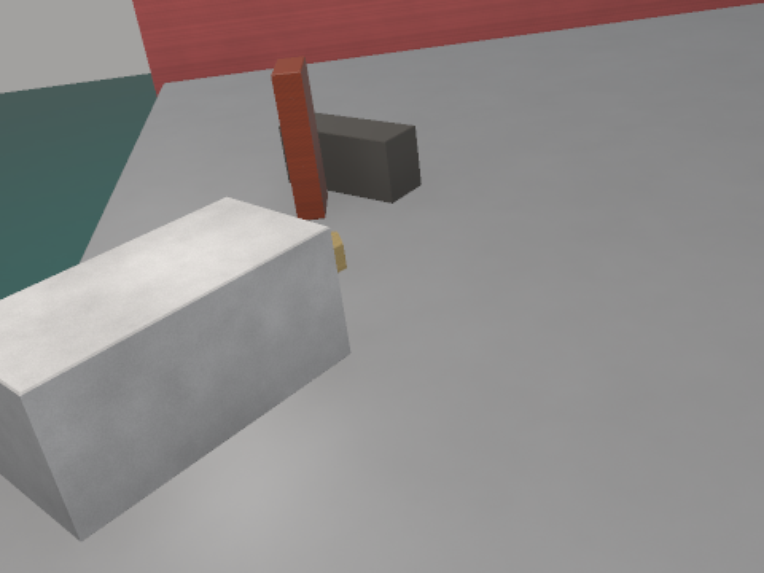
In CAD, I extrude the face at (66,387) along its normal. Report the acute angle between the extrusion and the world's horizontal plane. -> roughly 0 degrees
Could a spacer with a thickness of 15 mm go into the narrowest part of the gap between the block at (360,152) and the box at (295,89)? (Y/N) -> N
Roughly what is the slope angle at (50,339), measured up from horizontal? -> roughly 0 degrees
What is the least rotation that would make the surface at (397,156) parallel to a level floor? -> roughly 90 degrees
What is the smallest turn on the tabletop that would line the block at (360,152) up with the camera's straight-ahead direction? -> roughly 49 degrees
